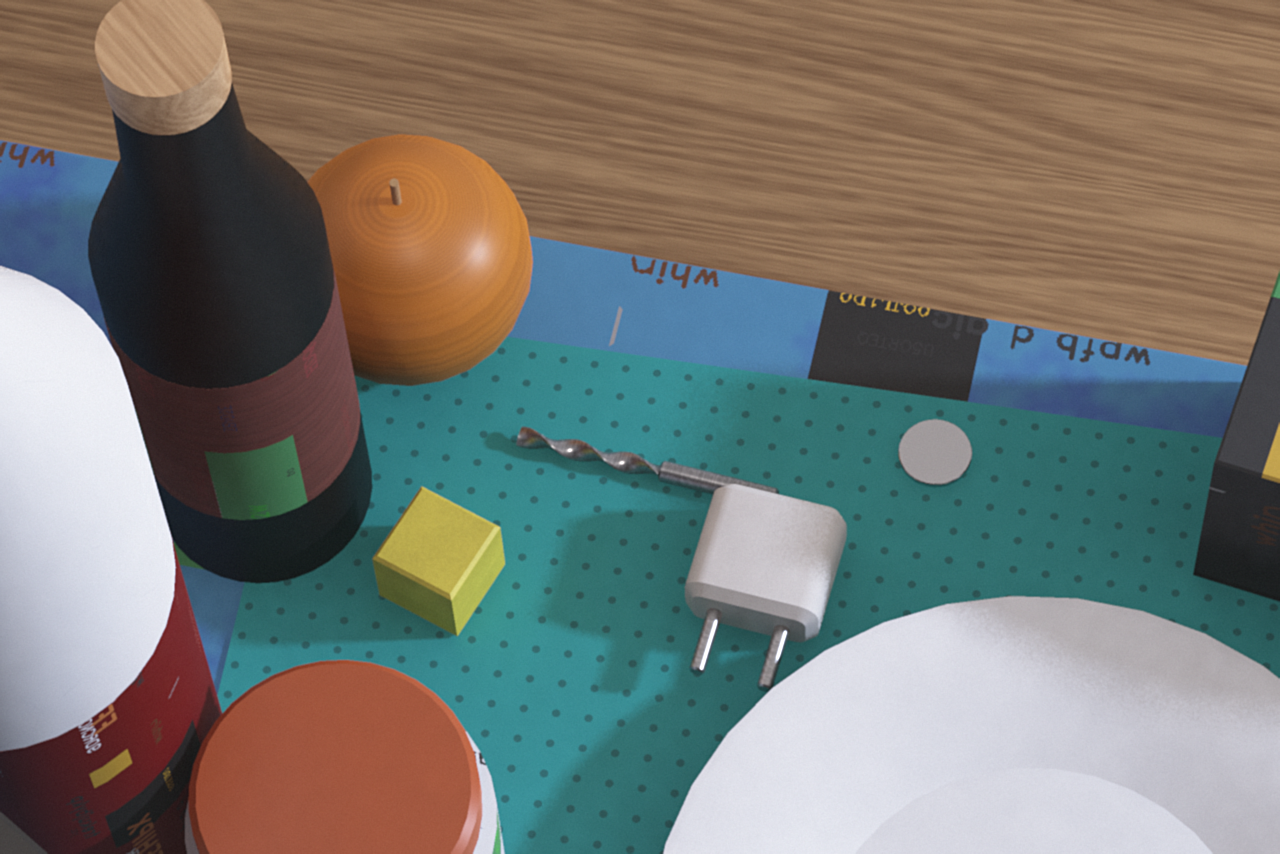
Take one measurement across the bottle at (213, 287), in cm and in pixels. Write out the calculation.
True size ≈ 5.9 cm
Endpoints: (102, 310), (332, 264)
Size in the image = √((332 − 102)² + (310 − 264)²) = 235 px
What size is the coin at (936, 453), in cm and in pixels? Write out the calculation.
True size ≈ 2.0 cm
Endpoints: (898, 453), (971, 453)
Size in the image = 971 − 898 = 73 px
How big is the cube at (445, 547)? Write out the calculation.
True size ≈ 3.3 cm
Endpoints: (412, 611), (465, 509)
Size in the image = √((465 − 412)² + (611 − 509)²) = 115 px
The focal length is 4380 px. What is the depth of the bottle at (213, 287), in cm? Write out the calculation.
Distance from the camera = focal length × true size / size in the image = 4380 × 5.9 / 235 = 110.0 cm
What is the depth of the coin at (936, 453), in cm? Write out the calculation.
Distance from the camera = focal length × true size / size in the image = 4380 × 2.0 / 73 = 120.0 cm
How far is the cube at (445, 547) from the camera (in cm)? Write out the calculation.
Distance from the camera = focal length × true size / size in the image = 4380 × 3.3 / 115 = 125.7 cm
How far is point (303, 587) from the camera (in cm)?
120.8
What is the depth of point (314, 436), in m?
1.150
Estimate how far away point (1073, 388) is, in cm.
123.0
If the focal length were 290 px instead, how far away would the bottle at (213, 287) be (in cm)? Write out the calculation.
Distance from the camera = focal length × true size / size in the image = 290 × 5.9 / 235 = 7.3 cm
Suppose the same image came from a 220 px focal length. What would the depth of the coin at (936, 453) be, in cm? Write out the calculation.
Distance from the camera = focal length × true size / size in the image = 220 × 2.0 / 73 = 6.0 cm
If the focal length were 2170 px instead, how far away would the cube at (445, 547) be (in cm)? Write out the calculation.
Distance from the camera = focal length × true size / size in the image = 2170 × 3.3 / 115 = 62.3 cm
